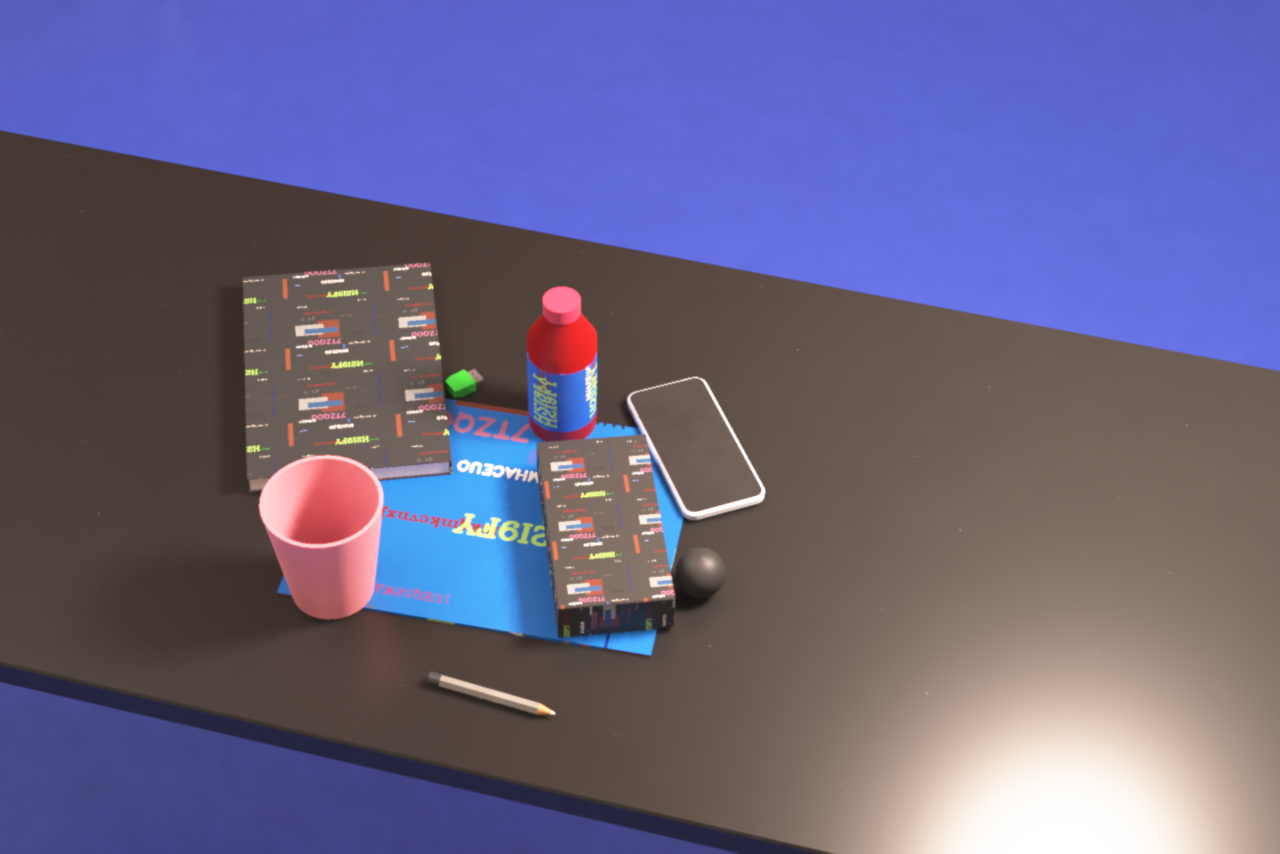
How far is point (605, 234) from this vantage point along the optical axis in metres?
3.002

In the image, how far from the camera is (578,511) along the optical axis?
167.9 cm

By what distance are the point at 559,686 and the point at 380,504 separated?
19.2 cm

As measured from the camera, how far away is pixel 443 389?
5.897ft

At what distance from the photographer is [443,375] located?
72.24 inches

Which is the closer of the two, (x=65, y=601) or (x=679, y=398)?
(x=65, y=601)

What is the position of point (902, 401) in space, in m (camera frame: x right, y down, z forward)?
(0.224, -0.022, 1.825)

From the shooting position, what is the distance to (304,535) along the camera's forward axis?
65.43 inches

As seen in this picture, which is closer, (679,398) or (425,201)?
(679,398)

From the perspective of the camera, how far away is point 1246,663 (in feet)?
5.379

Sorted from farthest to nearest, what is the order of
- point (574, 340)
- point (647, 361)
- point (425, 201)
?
point (425, 201) > point (647, 361) > point (574, 340)

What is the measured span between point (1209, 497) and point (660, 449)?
453 mm

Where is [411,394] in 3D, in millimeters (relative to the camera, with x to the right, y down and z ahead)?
(-192, -27, 1791)

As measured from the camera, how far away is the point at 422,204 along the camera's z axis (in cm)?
303.8

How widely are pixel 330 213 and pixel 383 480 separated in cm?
34.2

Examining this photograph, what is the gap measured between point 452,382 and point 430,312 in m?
0.080

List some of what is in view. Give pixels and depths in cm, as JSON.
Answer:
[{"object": "cup", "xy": [325, 516], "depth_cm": 166.0}, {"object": "pencil", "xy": [487, 694], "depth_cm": 159.4}]

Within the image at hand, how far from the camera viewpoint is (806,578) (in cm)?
168.8
